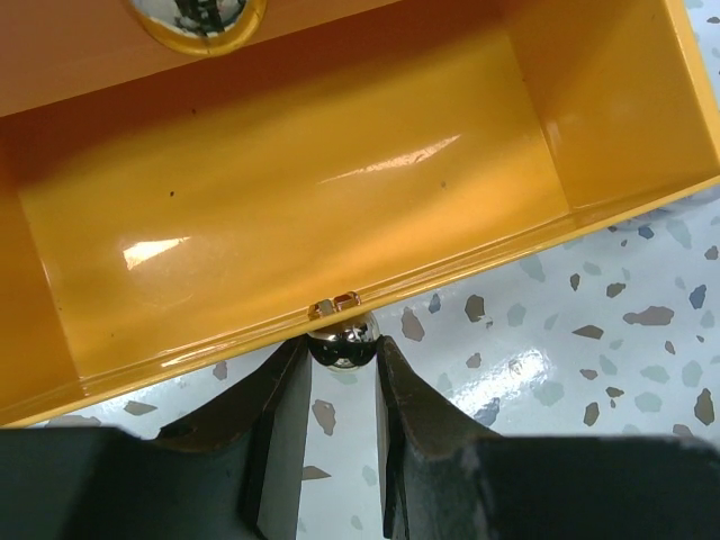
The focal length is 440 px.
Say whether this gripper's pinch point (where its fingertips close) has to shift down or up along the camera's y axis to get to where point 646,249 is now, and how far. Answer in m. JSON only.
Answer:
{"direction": "up", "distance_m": 0.039}

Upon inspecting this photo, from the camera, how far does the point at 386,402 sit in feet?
0.30

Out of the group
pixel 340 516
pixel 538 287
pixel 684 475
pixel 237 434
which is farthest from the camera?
pixel 538 287

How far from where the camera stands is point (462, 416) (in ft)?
0.27

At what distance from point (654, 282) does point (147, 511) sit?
298 millimetres

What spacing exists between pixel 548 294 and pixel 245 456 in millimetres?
237

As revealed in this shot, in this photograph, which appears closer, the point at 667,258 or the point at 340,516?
the point at 340,516

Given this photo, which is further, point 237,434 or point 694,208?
point 694,208

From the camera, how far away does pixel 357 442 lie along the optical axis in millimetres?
249

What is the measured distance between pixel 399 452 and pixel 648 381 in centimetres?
25.2

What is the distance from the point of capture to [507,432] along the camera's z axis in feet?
0.82

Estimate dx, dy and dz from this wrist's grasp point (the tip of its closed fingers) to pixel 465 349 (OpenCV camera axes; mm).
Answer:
(66, 20, 109)

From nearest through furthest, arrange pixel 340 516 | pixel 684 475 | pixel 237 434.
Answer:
pixel 684 475
pixel 237 434
pixel 340 516

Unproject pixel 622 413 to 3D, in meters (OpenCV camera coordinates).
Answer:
(0.149, 0.082, 0.254)

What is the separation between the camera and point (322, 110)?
0.24 metres

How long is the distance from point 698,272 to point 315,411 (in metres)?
0.25

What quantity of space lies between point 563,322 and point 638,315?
4.7cm

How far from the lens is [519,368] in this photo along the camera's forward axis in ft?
0.84

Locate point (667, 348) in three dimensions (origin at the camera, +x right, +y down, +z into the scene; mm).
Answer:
(180, 45, 260)

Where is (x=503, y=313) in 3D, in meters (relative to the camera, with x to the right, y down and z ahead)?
(0.081, 0.024, 0.261)

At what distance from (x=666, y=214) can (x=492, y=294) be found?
0.406 ft

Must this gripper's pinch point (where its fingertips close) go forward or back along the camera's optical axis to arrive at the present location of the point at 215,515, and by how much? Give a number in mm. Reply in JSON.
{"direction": "back", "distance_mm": 93}

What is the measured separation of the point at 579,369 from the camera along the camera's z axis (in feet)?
0.84

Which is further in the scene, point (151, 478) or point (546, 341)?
point (546, 341)

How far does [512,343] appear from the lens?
258mm

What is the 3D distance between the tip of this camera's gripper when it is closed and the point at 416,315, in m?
0.12

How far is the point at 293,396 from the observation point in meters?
0.10
